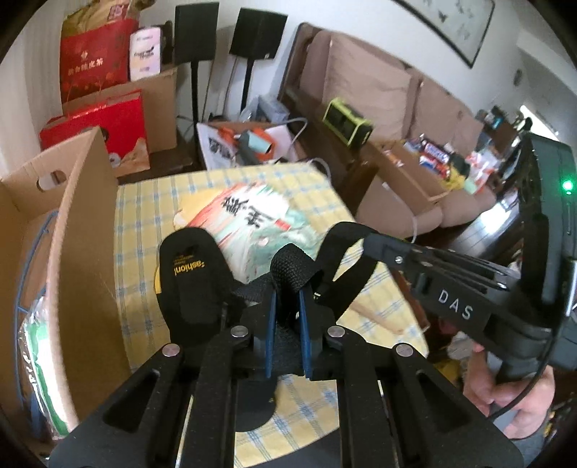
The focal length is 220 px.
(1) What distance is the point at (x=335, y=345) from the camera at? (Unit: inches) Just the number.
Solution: 2.9
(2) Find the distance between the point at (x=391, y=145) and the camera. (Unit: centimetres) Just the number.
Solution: 93.6
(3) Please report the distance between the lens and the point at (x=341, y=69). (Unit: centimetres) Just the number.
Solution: 71.9
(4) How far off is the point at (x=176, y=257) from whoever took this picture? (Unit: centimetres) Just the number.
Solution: 23.4
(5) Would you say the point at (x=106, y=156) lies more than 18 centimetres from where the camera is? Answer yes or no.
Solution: Yes.
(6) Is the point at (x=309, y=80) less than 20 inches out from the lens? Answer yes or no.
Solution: No.
